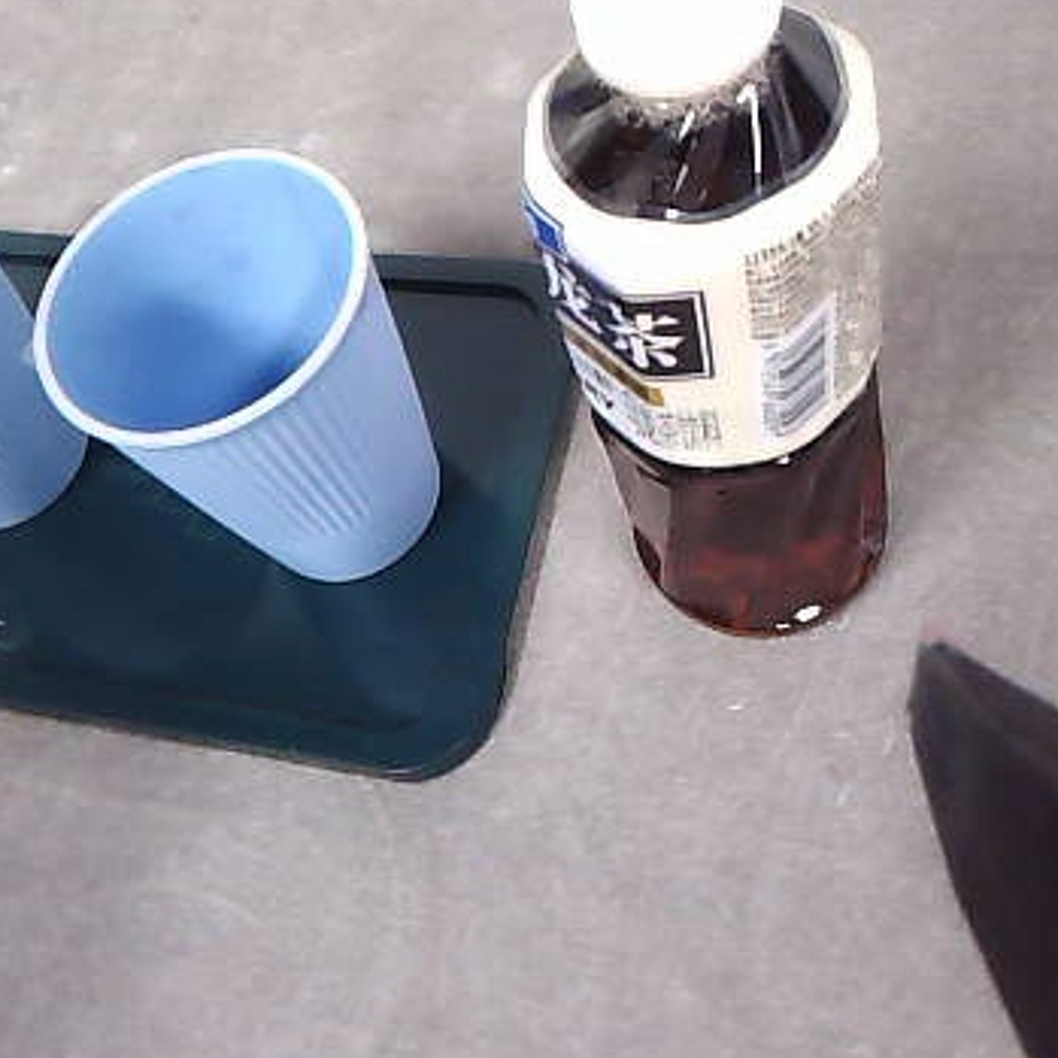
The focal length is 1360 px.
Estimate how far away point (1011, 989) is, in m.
0.10
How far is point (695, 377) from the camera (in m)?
0.24
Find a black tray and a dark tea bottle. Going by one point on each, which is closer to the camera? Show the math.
Black tray: at (113, 610), depth ≈ 40.2 cm
Dark tea bottle: at (701, 150), depth ≈ 21.2 cm
Depths: 21.2 < 40.2
Closer to the camera: dark tea bottle
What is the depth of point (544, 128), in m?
0.23
